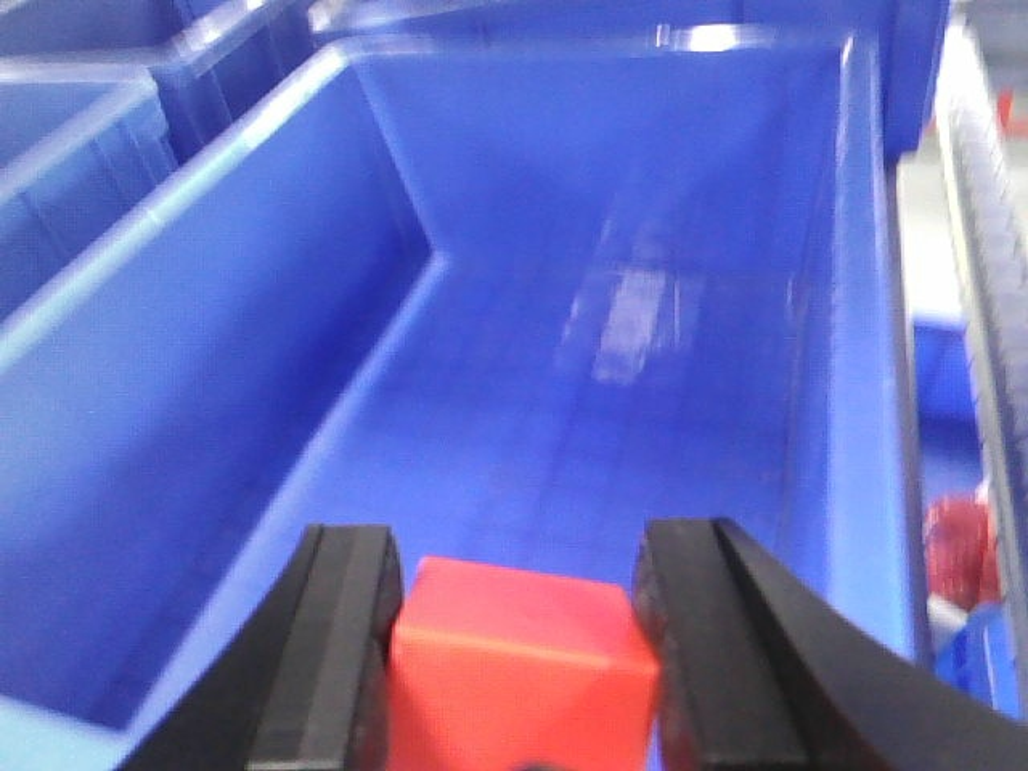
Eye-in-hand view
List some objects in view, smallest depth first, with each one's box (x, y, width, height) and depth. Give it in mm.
- red object: [389, 557, 270, 214], 96 mm
- blue plastic bin: [0, 67, 177, 256], 521 mm
- blue plastic bin: [0, 27, 924, 715], 588 mm
- blue plastic bin: [0, 0, 313, 161], 622 mm

